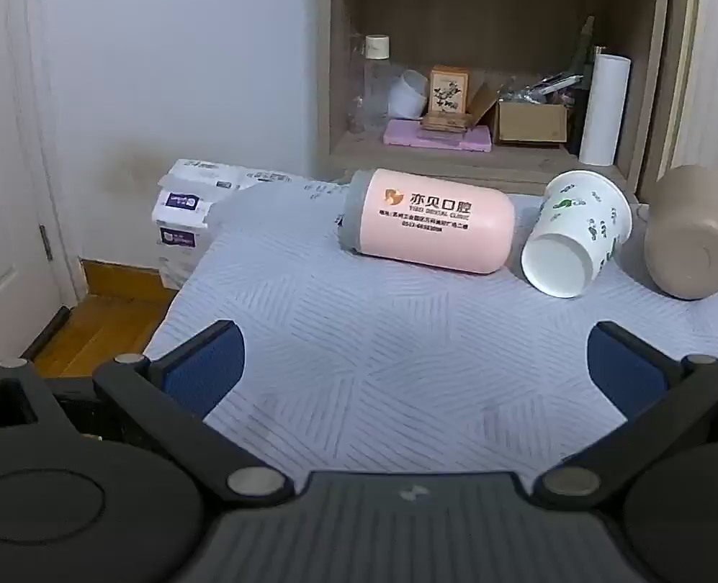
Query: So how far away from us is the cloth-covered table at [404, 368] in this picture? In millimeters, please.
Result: 298
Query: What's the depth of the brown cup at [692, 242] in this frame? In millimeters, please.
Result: 318
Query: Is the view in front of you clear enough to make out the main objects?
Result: Yes, the main objects are clear enough to make out, though the image is a little soft.
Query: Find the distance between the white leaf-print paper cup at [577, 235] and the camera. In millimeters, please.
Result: 327
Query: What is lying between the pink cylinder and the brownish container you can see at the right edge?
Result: A white paper cup with a green print is lying between them.
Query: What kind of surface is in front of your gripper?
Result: a pale cloth with a line pattern
